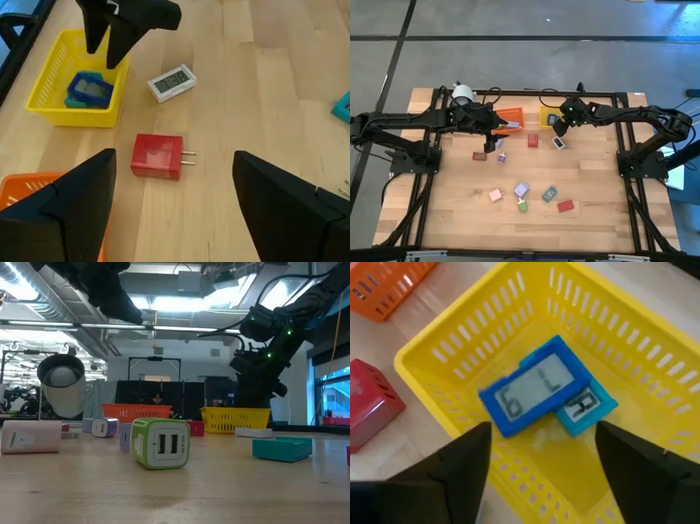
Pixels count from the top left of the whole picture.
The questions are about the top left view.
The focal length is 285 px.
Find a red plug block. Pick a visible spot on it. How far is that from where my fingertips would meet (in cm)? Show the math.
Where the fingertips would meet: pixel (173, 162), depth ≈ 11.0 cm
Red plug block: pixel (158, 155), depth ≈ 32.3 cm
Forward = object depth - fingertip depth = 32.3 - 11.0 = 21.3 cm
Right of the fingertips ≈ 0.2 cm
Down from the fingertips ≈ 3.0 cm
Total distance = √(forward² + right² + down²) = √(21.3² + 0.2² + 3.0²) = 21.5 cm
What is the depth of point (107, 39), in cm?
43.8
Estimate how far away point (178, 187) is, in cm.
32.5
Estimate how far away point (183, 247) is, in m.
0.288
